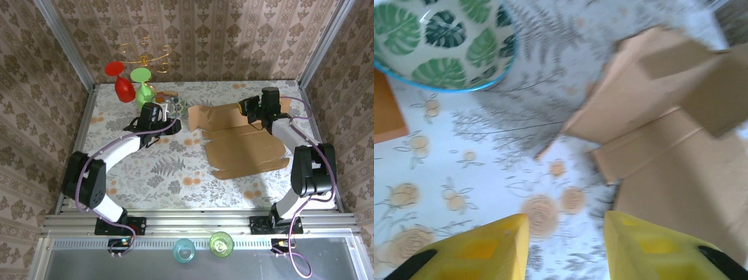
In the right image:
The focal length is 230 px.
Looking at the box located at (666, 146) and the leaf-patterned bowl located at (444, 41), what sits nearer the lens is the leaf-patterned bowl.
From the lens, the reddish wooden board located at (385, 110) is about 173 mm away.
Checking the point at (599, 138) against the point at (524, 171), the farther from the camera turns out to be the point at (599, 138).
